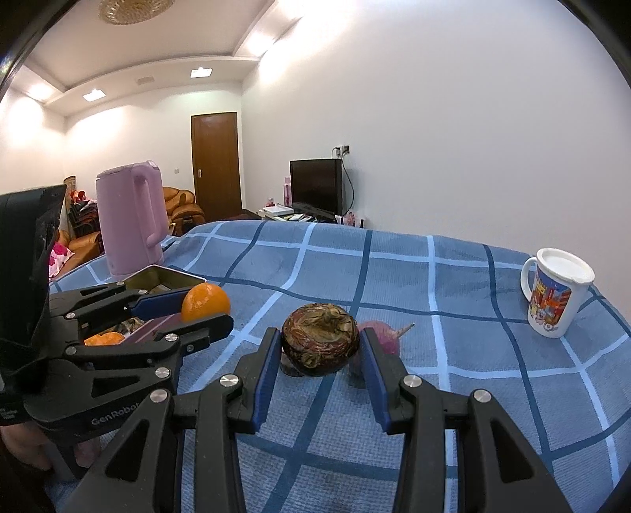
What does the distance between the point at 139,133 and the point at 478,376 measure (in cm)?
483.7

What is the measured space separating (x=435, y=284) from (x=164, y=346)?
335mm

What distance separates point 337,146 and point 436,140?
904mm

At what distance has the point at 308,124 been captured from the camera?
6.667 ft

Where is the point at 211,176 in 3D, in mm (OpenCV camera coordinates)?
(-1909, -1699, 3814)

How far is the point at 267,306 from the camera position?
30.0cm

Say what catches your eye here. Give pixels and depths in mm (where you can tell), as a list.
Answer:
- printed mug [554,298]
- brown mangosteen [320,344]: 110 mm

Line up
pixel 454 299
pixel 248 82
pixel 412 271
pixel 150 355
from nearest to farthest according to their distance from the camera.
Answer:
pixel 150 355 < pixel 454 299 < pixel 412 271 < pixel 248 82

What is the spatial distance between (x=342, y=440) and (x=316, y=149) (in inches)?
89.38

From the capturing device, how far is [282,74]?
2.18 m

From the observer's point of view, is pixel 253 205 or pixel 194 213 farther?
pixel 253 205

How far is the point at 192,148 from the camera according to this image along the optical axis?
3.43m

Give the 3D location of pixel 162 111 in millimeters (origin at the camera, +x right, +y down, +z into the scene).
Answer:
(-2723, -2787, 2868)

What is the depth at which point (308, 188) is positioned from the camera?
6.785 ft

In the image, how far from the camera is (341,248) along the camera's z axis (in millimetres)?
390

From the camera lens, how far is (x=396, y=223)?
1.52 m

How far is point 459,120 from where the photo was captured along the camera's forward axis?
0.92 meters

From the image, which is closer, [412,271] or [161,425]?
[161,425]
